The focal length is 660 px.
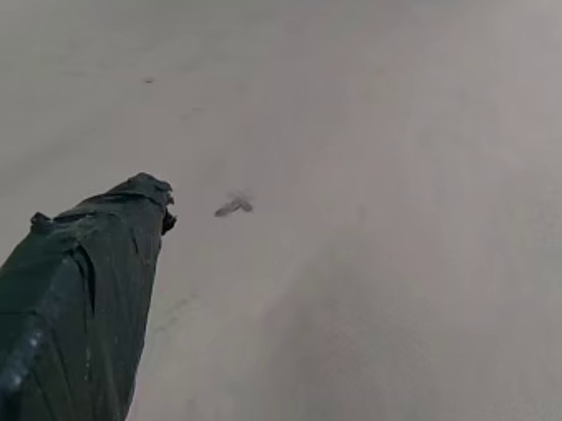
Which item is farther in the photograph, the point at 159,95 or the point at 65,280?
the point at 159,95

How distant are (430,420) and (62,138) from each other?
11.5cm

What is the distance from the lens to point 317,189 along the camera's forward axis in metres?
0.15

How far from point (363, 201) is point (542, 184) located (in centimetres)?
4.1

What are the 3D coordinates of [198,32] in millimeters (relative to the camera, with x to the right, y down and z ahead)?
(-24, -53, 192)

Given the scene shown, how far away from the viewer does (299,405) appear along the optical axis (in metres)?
0.12

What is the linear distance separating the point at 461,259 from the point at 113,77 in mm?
109

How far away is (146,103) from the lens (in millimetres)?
177

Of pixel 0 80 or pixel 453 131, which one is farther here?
pixel 0 80

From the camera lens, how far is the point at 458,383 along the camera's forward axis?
4.84 inches

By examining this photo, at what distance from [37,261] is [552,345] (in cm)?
9.6

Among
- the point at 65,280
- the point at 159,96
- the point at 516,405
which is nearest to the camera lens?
the point at 65,280

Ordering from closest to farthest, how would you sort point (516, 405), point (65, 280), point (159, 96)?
1. point (65, 280)
2. point (516, 405)
3. point (159, 96)

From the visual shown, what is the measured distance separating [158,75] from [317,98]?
0.05 meters

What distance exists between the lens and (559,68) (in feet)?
0.54

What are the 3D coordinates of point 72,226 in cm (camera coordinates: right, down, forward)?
(-2.5, 0.2, 7.9)

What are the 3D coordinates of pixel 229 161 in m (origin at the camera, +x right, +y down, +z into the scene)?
(-0.012, -0.012, 0.161)

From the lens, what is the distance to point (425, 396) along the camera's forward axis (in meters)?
0.12

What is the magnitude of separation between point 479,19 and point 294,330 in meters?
0.10

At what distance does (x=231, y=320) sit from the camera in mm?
137

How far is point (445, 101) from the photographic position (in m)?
0.16

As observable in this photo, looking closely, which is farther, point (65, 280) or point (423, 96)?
point (423, 96)

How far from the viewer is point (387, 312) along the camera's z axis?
13.3cm
